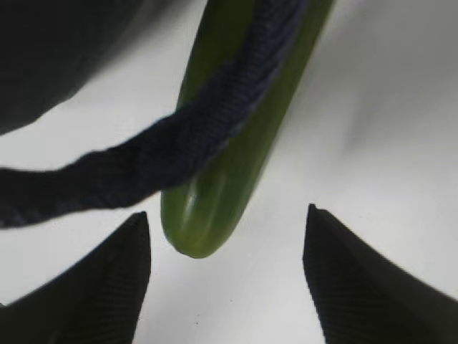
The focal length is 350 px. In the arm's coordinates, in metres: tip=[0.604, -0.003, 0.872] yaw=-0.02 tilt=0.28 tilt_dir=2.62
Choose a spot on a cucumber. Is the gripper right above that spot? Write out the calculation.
Cucumber: at (202, 211)
Spot straight below the gripper: (249, 187)
Offset right in the image ≈ -0.020 m
Offset up in the image ≈ -0.009 m
Image right, in the arm's axes = (cos(yaw), sin(yaw)) = (cos(-0.02), sin(-0.02)) = (1.000, -0.020)
Image up, in the arm's axes = (-sin(yaw), cos(yaw)) = (0.020, 1.000)
Move = offset right × image right + offset up × image up = -0.020 × (1.000, -0.020) + (-0.009) × (0.020, 1.000) = (-0.020, -0.009) m
New position = tip + move = (0.604, -0.003) + (-0.020, -0.009) = (0.584, -0.012) m
Distance to move = √((-0.020)² + (-0.009)²) = 0.022 m
Lined up (within 0.02 m)? 0.022 ≥ 0.02, so no
